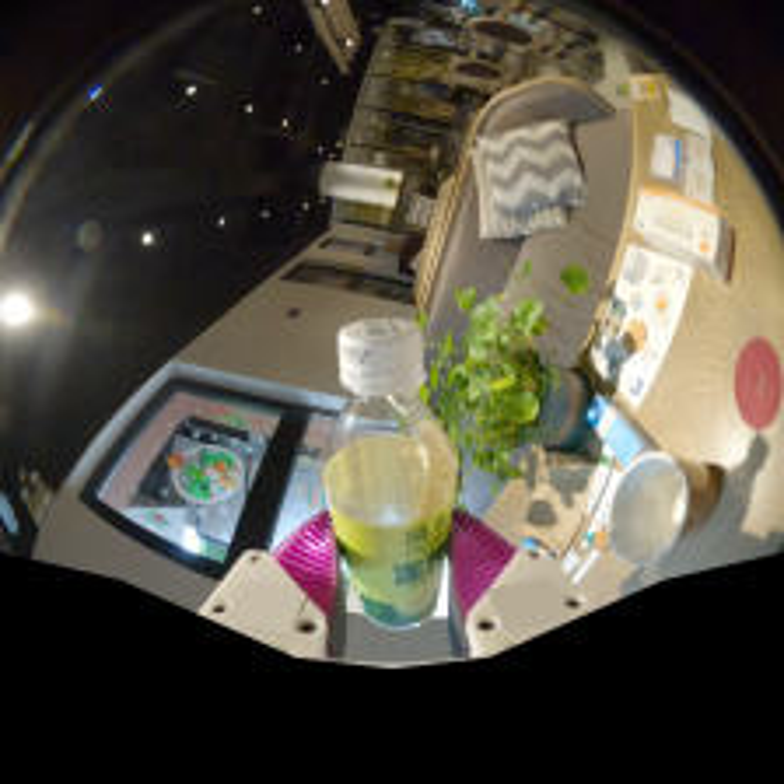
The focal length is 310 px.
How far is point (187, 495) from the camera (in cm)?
110.9
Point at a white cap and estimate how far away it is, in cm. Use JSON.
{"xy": [372, 355], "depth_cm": 8.7}
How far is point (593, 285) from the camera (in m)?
0.690
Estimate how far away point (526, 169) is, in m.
0.777
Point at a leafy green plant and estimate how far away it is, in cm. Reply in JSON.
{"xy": [488, 386], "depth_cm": 34.6}
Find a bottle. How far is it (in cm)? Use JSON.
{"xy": [390, 470], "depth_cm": 9.4}
